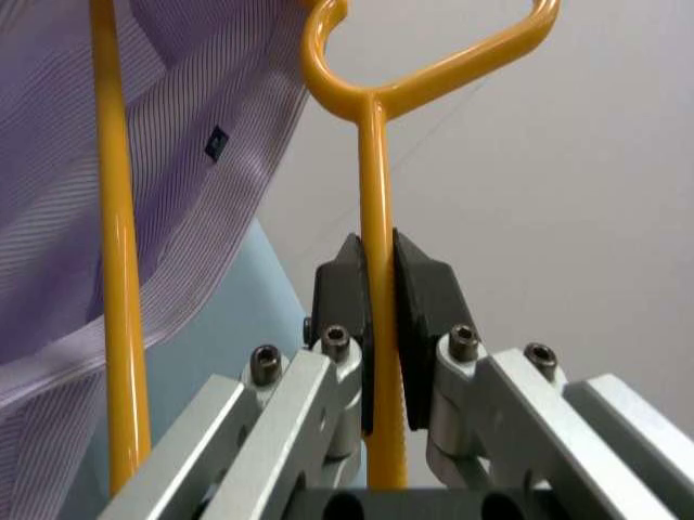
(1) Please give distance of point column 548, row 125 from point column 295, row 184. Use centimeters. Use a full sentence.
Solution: In the real scene, point column 548, row 125 and point column 295, row 184 are separated by 52.5 centimeters, point to point.
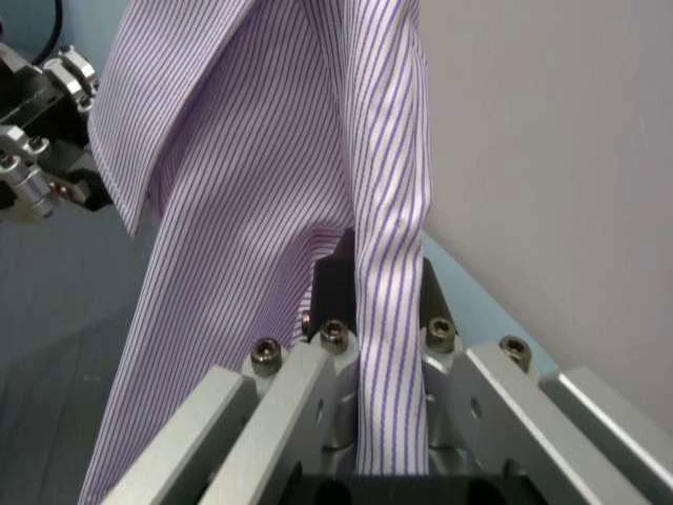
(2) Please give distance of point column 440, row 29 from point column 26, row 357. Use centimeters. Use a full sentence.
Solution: In the real scene, point column 440, row 29 and point column 26, row 357 are separated by 76.4 centimeters, point to point.
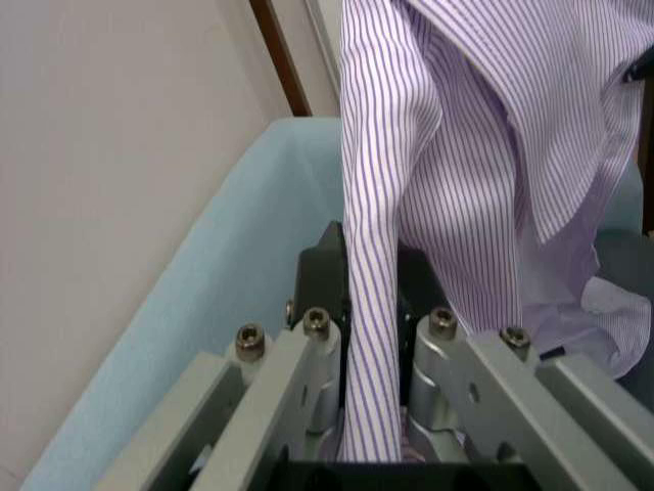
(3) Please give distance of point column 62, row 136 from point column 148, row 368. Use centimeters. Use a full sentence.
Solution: In the real scene, point column 62, row 136 and point column 148, row 368 are separated by 25.9 centimeters, point to point.
